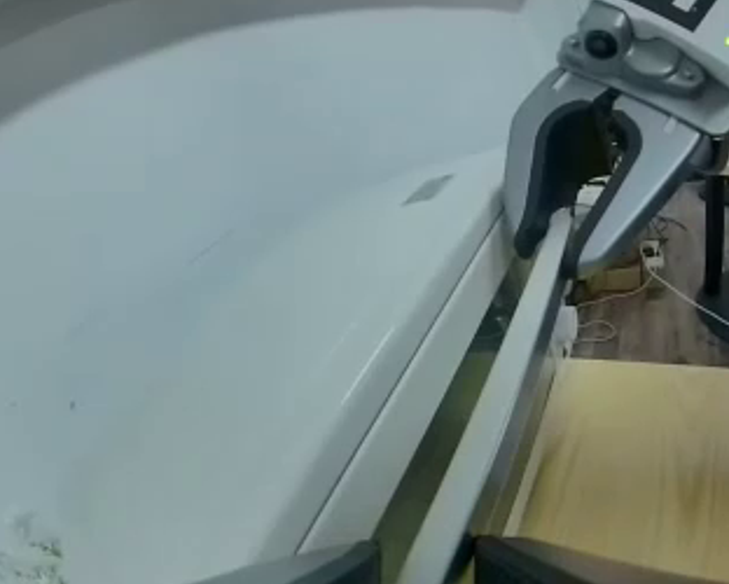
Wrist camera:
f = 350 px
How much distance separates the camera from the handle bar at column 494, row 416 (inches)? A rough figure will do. 5
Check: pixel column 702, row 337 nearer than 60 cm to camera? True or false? False.
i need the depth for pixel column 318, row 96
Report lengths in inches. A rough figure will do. 24
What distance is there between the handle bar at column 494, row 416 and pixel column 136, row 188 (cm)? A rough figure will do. 47
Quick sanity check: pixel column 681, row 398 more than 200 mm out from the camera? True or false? True.
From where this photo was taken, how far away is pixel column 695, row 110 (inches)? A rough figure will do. 5
